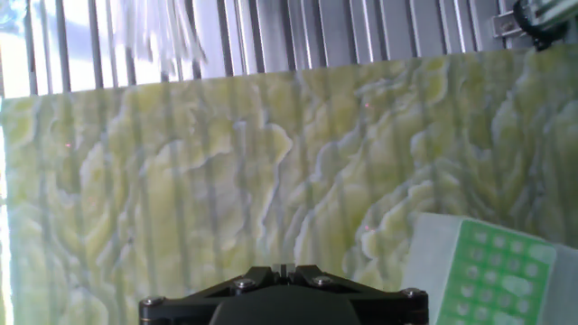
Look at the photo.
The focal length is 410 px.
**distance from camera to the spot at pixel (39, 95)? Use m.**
0.500 m

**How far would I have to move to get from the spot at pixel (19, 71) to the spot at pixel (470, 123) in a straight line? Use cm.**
56.5 cm

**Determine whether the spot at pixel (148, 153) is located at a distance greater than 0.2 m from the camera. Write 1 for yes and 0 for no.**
1

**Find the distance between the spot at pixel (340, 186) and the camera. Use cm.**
50.8 cm

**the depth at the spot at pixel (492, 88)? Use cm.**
52.5 cm

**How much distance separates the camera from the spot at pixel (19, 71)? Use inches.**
19.8 in

